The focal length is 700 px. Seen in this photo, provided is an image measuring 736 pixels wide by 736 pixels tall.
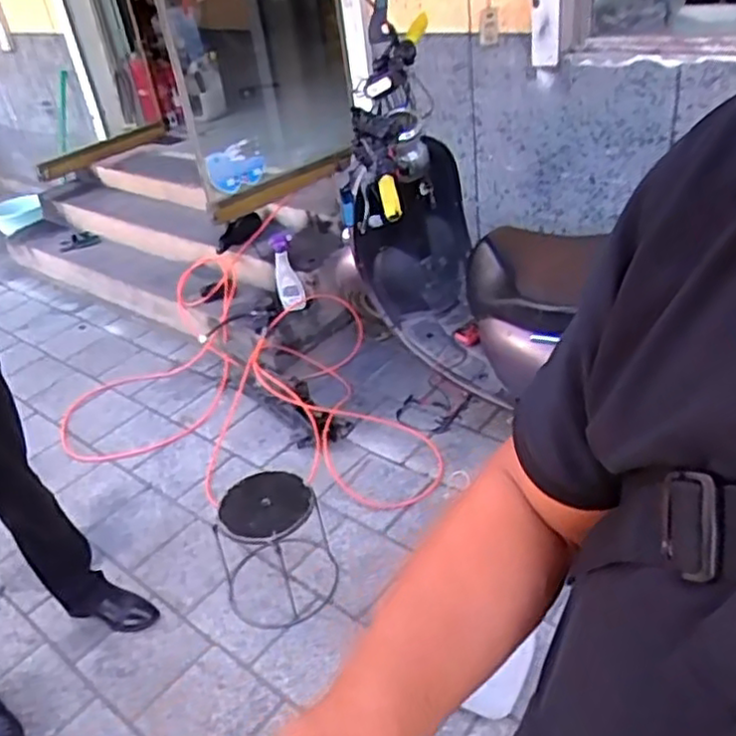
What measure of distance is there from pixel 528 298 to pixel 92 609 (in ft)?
4.236

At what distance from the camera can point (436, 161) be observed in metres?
2.032

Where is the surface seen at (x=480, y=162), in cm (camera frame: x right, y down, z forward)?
(38.8, -70.6, 240.6)

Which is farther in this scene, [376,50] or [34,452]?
[34,452]

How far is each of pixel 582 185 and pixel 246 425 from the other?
134.8cm

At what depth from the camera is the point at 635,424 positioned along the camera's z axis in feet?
0.971

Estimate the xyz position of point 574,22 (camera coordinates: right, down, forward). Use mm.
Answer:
(605, -1014, 2054)

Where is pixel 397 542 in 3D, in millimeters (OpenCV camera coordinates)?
(79, 470, 1885)

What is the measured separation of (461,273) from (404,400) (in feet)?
1.524

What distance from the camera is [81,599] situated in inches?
68.60

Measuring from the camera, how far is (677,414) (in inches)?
10.07

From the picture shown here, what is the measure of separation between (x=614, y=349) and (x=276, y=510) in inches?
55.91

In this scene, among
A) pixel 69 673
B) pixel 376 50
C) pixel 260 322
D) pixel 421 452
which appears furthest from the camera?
pixel 260 322

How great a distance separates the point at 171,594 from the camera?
1.850 m

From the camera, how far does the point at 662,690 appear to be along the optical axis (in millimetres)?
258

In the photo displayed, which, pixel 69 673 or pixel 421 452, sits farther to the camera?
pixel 421 452

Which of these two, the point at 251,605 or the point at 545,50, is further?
the point at 545,50

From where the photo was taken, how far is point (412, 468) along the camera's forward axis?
208.5cm

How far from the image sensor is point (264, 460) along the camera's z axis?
225.2cm

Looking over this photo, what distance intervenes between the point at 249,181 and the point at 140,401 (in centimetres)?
93.5

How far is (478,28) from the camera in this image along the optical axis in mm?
2117

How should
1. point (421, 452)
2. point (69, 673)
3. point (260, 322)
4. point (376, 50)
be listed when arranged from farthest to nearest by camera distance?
point (260, 322)
point (421, 452)
point (376, 50)
point (69, 673)

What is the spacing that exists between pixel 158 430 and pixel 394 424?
81.4cm
